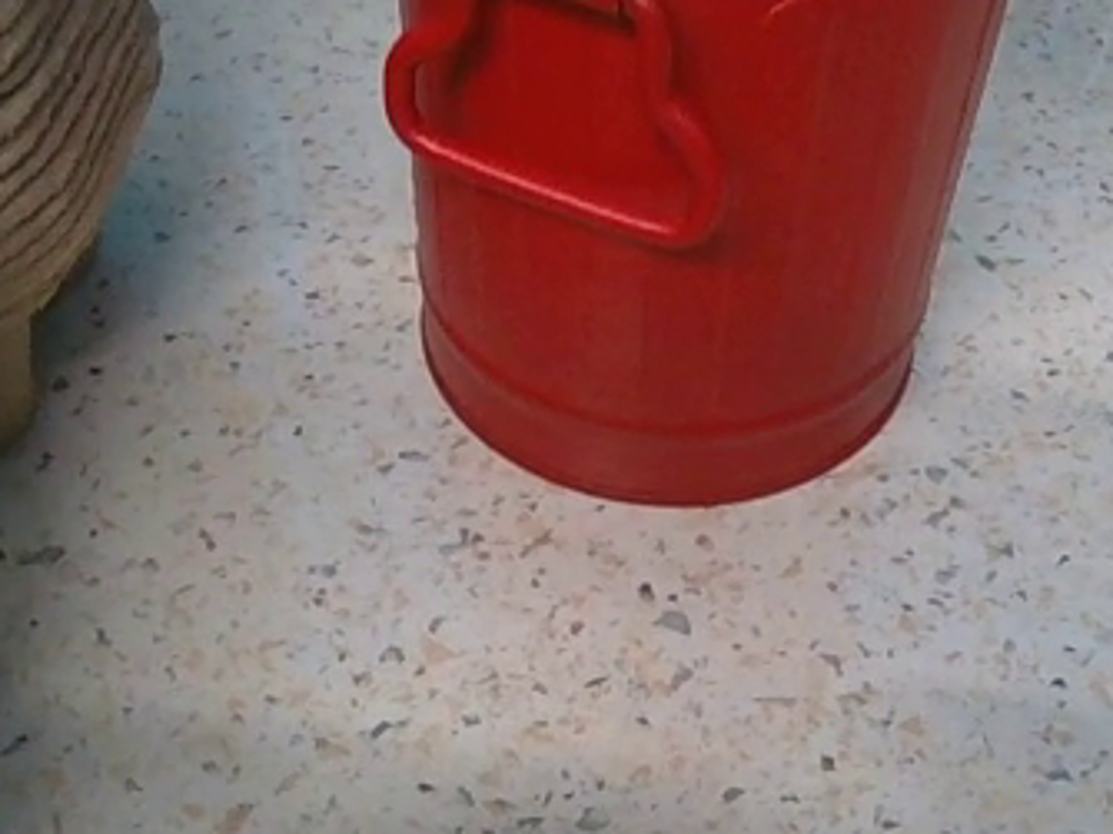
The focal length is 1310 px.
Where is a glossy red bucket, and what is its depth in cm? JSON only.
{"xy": [699, 121], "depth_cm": 15.4}
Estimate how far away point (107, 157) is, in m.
0.19
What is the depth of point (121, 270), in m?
0.25
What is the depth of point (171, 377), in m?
0.23
